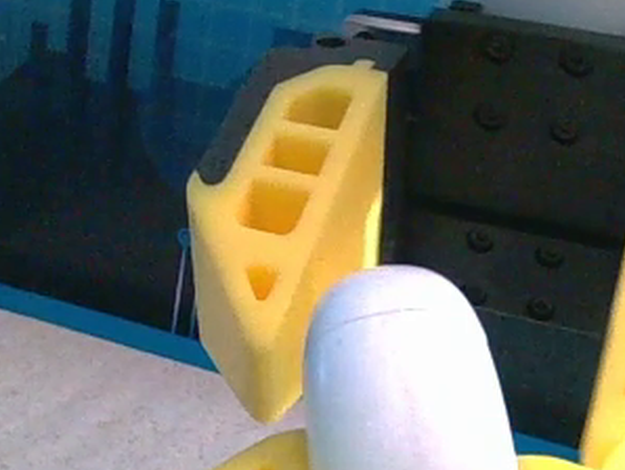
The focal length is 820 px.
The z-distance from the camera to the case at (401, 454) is 0.07 meters.
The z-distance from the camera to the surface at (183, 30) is 0.73 meters.
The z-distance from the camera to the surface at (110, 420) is 0.63 meters.
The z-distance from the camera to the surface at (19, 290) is 0.85 meters.
